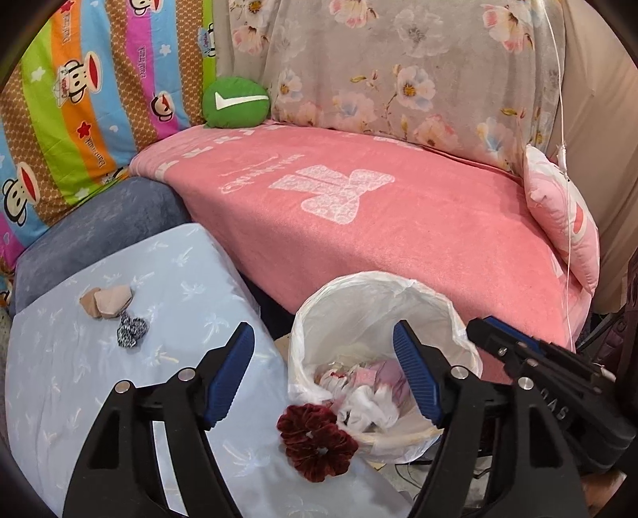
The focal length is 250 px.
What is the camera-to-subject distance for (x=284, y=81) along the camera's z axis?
2.936ft

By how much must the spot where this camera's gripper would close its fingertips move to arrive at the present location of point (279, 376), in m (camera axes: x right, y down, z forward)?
(-0.052, 0.100, 0.128)

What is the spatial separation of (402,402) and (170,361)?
394 mm

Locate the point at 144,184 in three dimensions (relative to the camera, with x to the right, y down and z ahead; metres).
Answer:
(-0.647, -0.274, 0.678)

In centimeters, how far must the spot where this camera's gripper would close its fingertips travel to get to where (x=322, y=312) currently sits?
22.7

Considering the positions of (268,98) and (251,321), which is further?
(268,98)

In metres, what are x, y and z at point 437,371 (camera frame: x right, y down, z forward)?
(0.042, 0.041, 0.077)

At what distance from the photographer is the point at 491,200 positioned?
53.3 centimetres

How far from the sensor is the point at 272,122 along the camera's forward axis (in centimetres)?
108.5

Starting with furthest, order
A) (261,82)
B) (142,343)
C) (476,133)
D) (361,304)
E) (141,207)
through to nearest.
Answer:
1. (261,82)
2. (476,133)
3. (141,207)
4. (361,304)
5. (142,343)

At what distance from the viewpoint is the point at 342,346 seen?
0.456 metres

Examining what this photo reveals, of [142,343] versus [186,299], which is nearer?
[142,343]

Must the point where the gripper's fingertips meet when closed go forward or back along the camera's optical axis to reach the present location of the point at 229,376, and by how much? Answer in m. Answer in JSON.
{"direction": "back", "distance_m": 0.045}

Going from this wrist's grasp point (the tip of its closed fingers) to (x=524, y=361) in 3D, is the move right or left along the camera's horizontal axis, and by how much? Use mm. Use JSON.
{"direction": "right", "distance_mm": 105}

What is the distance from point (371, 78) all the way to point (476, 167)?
51.2 cm

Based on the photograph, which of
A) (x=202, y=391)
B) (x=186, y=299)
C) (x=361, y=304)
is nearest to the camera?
(x=202, y=391)

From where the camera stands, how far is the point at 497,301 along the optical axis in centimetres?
30.5

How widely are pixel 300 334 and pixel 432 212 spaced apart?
1.220 ft

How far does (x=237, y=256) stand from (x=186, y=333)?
0.318m

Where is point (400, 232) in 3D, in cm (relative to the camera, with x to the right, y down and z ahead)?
(13.5, -5.0, 41.9)

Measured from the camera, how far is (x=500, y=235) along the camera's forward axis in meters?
0.423

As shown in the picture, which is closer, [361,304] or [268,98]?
[361,304]

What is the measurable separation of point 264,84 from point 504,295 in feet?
4.328

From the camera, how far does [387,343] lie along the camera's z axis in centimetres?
44.0

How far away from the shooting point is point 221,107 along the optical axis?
942 mm

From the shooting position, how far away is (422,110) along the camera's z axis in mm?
725

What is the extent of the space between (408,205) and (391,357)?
0.315 m
